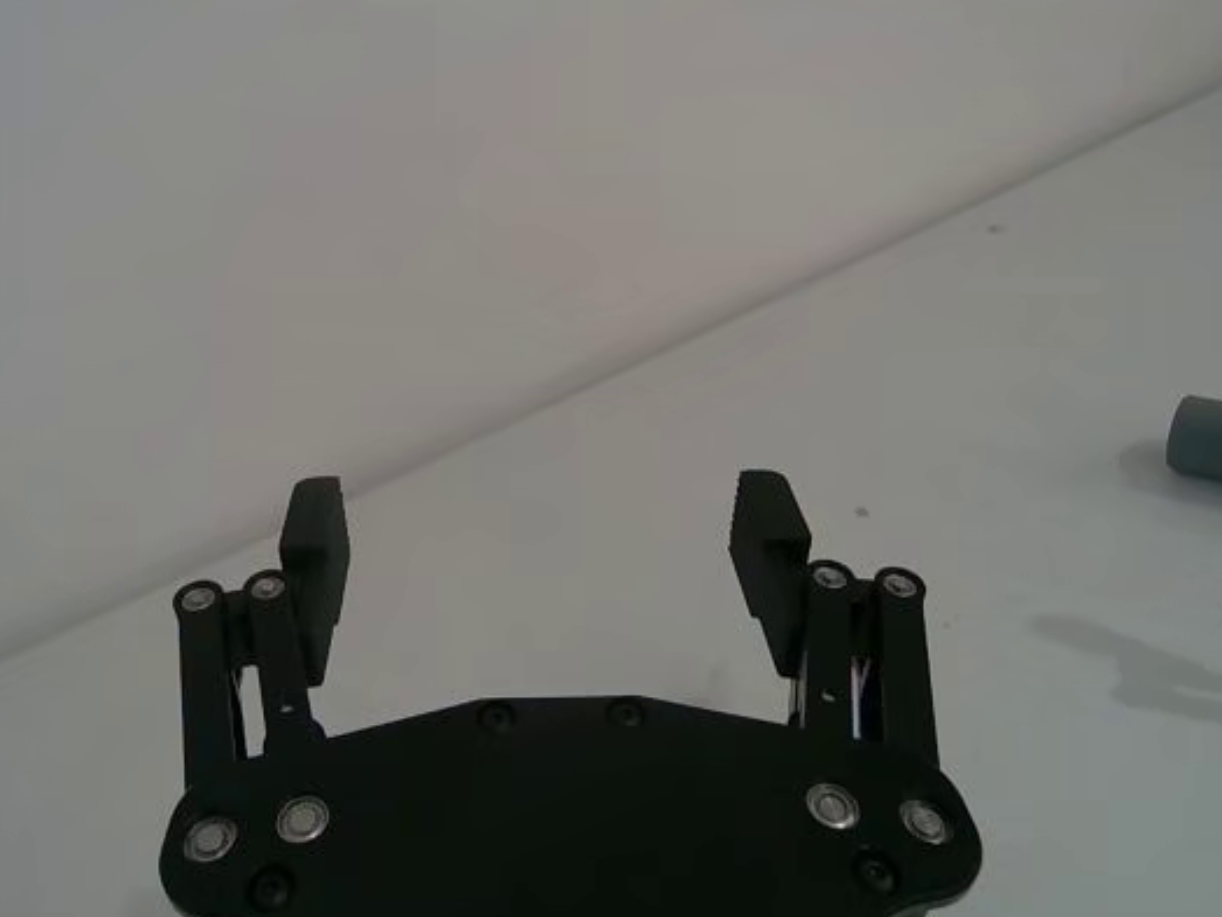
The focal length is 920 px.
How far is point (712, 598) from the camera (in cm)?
36.3
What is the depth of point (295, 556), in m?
0.155
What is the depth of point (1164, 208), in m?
0.533
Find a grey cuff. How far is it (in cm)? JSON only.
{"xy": [1213, 442], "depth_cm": 33.4}
